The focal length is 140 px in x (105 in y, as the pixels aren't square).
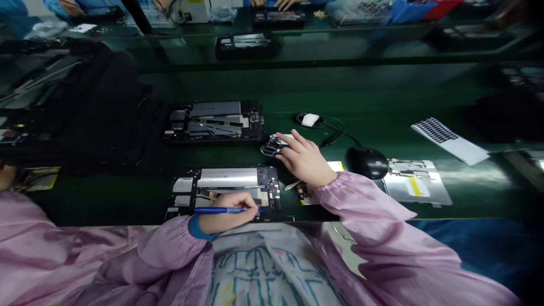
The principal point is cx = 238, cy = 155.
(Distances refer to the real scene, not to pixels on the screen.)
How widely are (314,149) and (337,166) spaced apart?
126 mm

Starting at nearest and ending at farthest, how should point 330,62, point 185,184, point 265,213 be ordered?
point 265,213
point 185,184
point 330,62

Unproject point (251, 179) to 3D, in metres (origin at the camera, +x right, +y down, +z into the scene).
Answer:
(0.030, 0.073, 0.318)

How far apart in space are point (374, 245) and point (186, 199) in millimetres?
355

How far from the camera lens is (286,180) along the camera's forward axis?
0.355 m

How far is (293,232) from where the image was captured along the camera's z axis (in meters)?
0.342

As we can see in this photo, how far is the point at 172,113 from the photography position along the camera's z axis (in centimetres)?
37.6

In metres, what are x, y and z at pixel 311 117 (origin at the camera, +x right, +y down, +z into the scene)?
(0.207, -0.142, 0.390)

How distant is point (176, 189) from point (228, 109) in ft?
0.975

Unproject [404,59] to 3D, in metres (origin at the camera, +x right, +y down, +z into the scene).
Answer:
(1.340, -1.018, 1.103)

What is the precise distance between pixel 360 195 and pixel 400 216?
0.231 feet

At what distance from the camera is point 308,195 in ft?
1.044

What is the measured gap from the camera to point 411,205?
12.43 inches

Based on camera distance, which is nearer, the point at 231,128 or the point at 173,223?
the point at 173,223

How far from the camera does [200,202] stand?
0.300 m

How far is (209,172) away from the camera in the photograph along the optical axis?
0.326 metres

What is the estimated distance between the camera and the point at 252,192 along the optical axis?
0.306 meters

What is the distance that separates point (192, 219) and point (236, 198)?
0.096 meters

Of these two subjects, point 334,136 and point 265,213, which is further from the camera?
point 334,136

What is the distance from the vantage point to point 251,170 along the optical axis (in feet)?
1.072

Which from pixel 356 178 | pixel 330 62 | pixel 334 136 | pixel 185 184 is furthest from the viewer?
pixel 330 62

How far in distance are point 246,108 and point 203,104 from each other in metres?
0.123

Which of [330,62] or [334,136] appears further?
[330,62]
